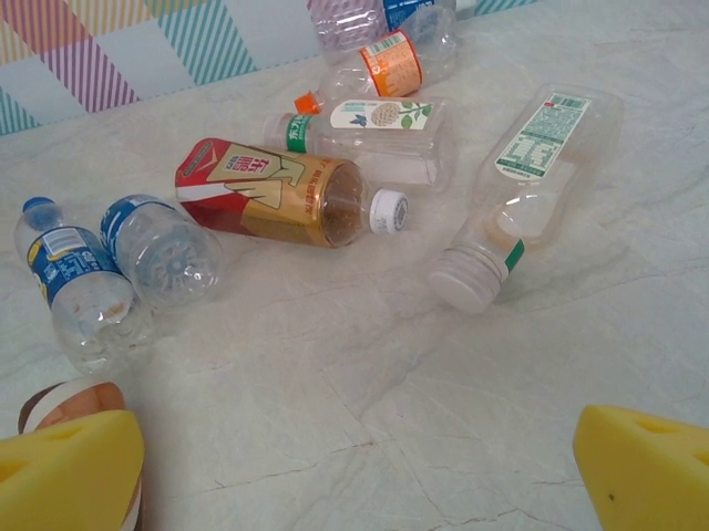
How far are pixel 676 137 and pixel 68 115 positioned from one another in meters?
0.713

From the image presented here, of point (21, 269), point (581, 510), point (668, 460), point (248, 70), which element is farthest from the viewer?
point (248, 70)

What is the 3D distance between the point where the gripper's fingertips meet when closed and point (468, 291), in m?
0.167

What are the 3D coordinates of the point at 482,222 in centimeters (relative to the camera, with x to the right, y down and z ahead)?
(8.1, -2.7, 26.5)

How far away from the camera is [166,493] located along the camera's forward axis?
0.894 ft

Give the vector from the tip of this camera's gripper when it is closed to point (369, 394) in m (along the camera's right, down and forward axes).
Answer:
(0.011, 0.044, 0.178)

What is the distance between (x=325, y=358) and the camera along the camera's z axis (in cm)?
29.2

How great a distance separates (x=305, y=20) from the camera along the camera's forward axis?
48.7 cm

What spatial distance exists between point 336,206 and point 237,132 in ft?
0.727

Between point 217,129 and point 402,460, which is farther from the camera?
point 217,129

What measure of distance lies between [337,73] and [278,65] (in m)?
0.165

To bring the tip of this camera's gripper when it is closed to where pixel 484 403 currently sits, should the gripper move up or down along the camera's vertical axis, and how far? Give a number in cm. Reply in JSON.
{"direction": "down", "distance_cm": 4.3}

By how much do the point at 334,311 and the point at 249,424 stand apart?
9.3cm

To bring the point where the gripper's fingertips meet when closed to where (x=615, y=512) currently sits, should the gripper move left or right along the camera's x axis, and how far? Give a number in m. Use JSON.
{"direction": "right", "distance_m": 0.048}

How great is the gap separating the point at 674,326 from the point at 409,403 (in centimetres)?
15.6

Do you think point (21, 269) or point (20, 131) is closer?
point (21, 269)

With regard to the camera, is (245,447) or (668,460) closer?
(668,460)

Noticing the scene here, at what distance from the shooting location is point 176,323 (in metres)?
0.345

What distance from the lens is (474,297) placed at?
9.67 inches

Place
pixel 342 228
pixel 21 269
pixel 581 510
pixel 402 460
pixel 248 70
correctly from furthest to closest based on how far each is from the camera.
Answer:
1. pixel 248 70
2. pixel 21 269
3. pixel 342 228
4. pixel 402 460
5. pixel 581 510

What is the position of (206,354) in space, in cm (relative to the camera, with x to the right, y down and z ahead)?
(-10.6, 6.5, 32.1)

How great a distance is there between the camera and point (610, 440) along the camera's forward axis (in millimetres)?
81

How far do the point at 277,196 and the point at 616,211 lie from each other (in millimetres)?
230

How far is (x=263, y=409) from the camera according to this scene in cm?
28.5

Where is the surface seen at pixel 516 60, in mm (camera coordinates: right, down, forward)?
(155, -192, 400)

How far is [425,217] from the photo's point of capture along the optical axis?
33.3 centimetres

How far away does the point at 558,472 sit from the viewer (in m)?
0.221
